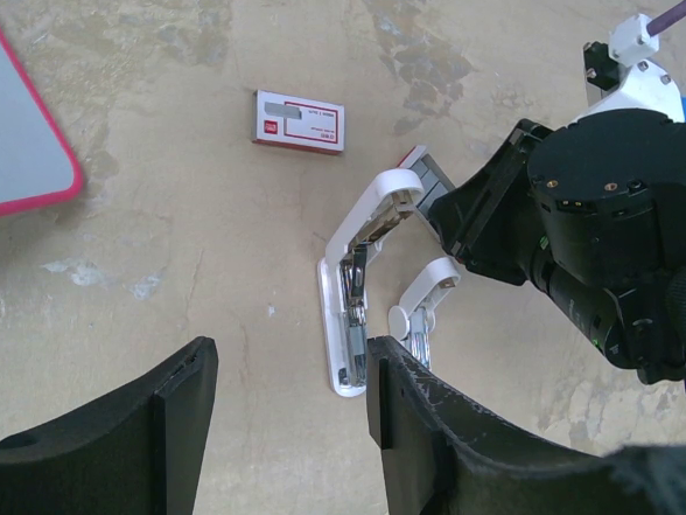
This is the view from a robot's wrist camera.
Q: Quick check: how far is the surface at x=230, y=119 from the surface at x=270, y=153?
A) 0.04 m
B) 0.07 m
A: A
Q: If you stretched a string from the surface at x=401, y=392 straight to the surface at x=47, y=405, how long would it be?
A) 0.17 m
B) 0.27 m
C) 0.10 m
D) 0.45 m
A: B
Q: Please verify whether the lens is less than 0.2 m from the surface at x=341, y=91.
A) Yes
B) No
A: B
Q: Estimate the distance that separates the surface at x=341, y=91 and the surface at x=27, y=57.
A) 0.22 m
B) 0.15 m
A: A
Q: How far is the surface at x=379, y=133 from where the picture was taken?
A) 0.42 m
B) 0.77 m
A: A
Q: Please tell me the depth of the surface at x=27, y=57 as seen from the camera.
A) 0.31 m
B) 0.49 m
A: A
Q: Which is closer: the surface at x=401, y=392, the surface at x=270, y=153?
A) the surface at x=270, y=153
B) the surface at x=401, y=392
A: B
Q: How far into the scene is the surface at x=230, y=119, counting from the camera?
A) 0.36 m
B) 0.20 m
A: A
